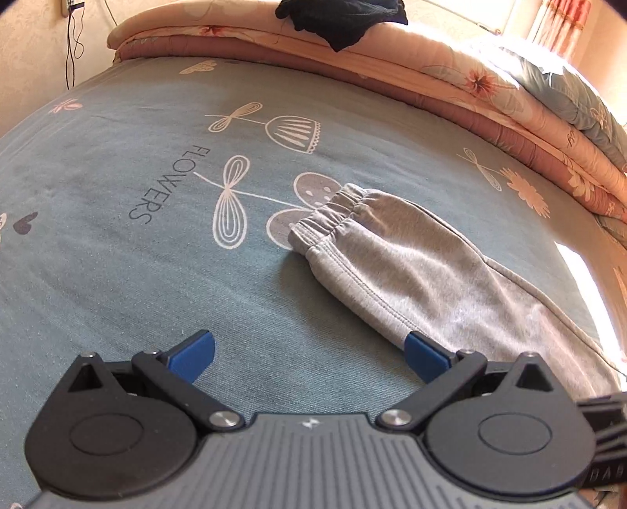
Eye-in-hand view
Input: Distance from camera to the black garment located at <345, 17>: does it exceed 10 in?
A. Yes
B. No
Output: A
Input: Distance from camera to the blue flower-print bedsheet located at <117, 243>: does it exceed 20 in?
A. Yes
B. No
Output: B
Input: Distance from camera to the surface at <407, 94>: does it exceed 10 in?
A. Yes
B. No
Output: A
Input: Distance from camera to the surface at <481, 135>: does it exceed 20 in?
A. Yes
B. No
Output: A
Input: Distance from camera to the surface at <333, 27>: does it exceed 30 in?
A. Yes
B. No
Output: B
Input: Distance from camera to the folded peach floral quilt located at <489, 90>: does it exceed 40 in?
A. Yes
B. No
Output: B
